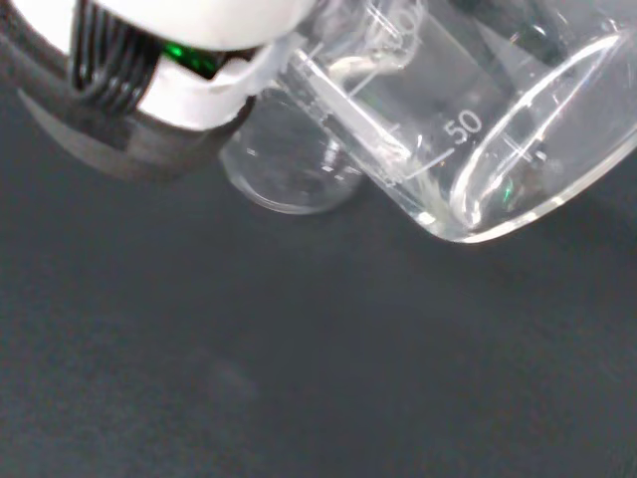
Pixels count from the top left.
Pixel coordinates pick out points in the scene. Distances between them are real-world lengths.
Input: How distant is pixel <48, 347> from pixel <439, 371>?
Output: Around 14.9 centimetres
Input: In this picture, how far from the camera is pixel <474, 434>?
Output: Around 22.7 centimetres
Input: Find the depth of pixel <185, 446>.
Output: Around 22.2 centimetres
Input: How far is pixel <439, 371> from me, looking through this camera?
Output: Around 23.4 centimetres
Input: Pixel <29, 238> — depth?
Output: Around 24.7 centimetres
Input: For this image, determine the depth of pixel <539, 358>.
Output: Around 23.6 centimetres
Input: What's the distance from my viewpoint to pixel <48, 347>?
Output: Around 23.2 centimetres
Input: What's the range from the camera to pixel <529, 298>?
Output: Around 24.4 centimetres
